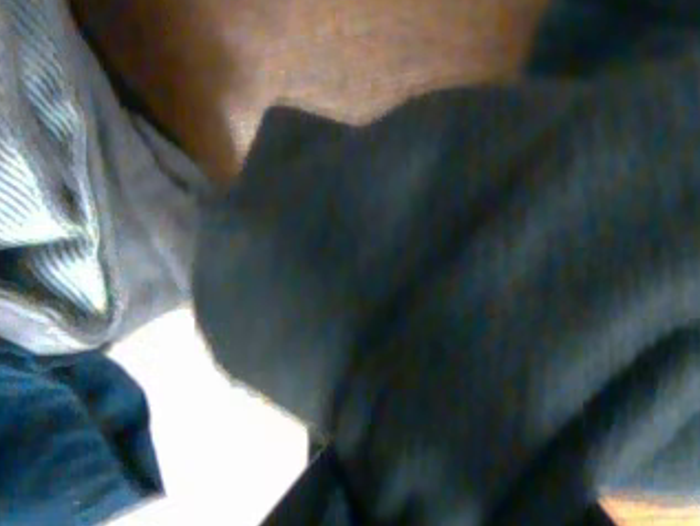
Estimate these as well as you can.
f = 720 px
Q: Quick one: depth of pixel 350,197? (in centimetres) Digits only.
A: 10.1
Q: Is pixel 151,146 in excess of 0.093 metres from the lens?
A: Yes
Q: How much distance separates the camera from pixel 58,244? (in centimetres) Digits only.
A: 13.9
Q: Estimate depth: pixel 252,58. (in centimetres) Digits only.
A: 14.6
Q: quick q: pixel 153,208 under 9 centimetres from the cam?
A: No
